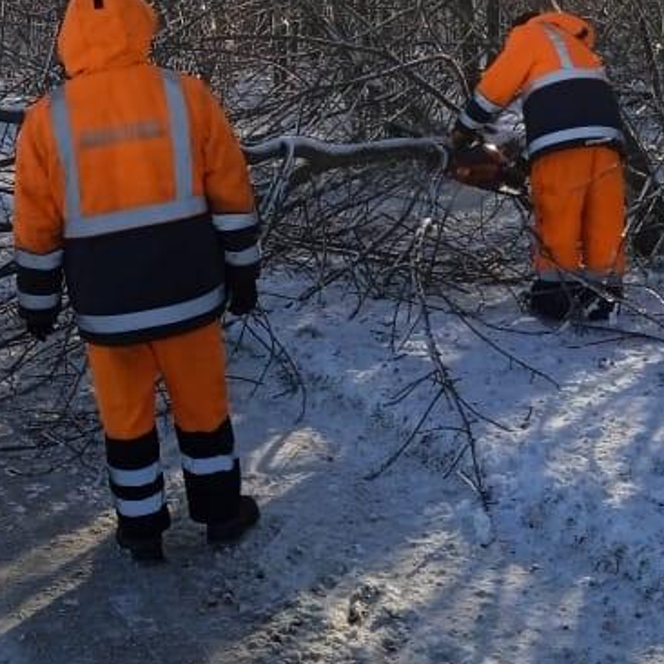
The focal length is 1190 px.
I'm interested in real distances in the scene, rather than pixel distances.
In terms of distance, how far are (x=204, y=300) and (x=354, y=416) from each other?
1320 millimetres

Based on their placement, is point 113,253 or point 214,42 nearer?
point 113,253

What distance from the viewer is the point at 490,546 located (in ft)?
12.9

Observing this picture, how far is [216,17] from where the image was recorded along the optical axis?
618 centimetres

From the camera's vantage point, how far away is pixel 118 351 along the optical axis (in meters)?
3.95

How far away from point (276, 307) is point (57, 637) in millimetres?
2900

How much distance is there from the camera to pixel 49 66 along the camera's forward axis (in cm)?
570

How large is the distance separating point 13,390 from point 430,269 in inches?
80.4

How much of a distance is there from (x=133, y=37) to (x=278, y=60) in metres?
2.64

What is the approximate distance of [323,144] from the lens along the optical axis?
5.37 meters

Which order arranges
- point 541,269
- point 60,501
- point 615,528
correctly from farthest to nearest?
point 541,269
point 60,501
point 615,528

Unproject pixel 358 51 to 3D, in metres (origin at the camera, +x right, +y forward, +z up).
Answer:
(0.14, 6.13, 1.46)

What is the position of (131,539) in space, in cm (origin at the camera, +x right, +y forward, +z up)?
(-65, 402, -67)

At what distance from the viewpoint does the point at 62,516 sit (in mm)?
4386

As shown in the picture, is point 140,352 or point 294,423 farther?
point 294,423

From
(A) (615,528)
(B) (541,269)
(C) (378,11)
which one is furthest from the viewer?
(C) (378,11)

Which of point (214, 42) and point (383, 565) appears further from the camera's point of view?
point (214, 42)

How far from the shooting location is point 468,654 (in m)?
3.37

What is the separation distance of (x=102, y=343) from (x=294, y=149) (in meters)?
1.63

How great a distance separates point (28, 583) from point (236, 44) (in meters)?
3.36

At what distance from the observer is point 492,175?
582 cm

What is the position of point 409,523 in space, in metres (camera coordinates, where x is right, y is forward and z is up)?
(0.27, 4.13, -0.65)

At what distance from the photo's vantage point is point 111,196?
379 centimetres
